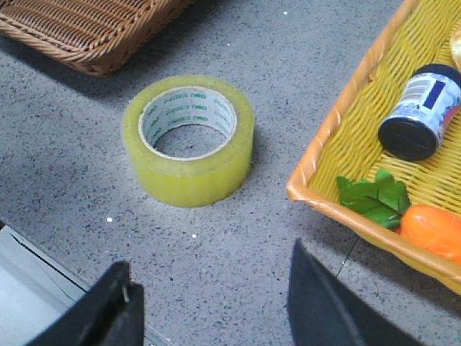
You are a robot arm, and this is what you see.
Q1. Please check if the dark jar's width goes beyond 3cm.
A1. yes

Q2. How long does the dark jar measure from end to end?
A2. 8.8cm

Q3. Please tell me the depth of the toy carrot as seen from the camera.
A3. 29.4cm

